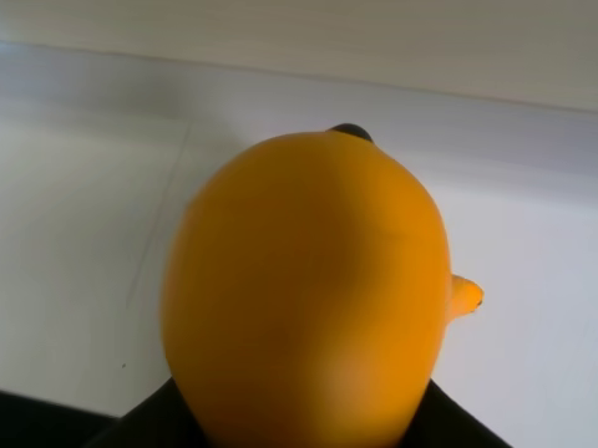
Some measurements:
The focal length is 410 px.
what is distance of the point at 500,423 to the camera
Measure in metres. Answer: 0.163 m
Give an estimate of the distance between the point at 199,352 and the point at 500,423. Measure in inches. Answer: 5.8 in
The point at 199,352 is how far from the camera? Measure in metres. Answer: 0.066 m
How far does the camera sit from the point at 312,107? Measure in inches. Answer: 9.0 in
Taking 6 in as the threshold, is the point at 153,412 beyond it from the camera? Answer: nope
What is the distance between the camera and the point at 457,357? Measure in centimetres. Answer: 17.3 cm
